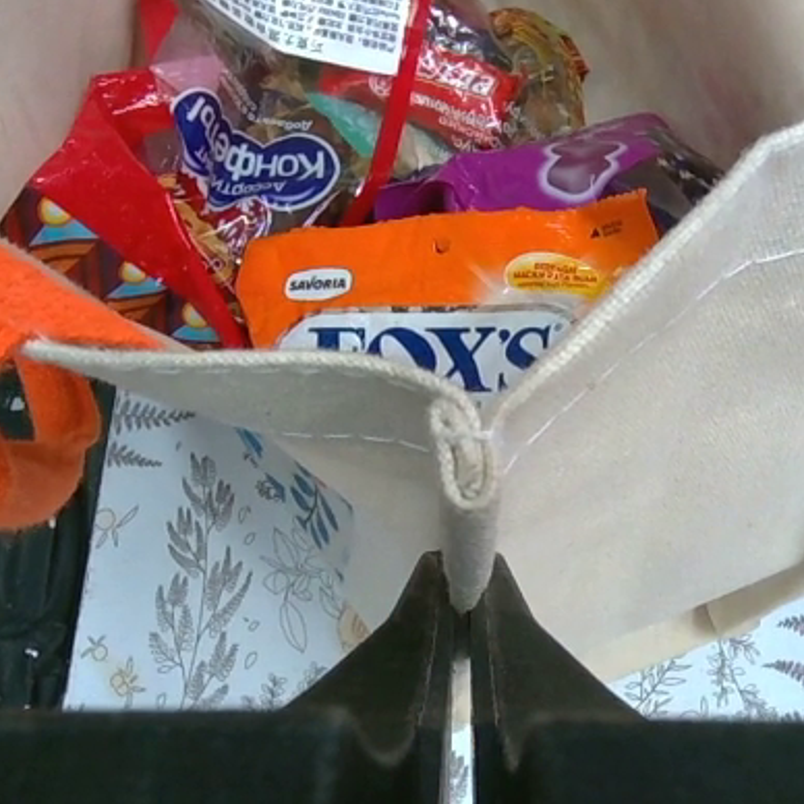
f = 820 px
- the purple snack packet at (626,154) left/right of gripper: right
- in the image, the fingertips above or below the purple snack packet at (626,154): below
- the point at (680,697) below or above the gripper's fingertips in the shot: below
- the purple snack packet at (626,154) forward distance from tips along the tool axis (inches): 5.9
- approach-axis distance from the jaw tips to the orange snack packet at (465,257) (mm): 116
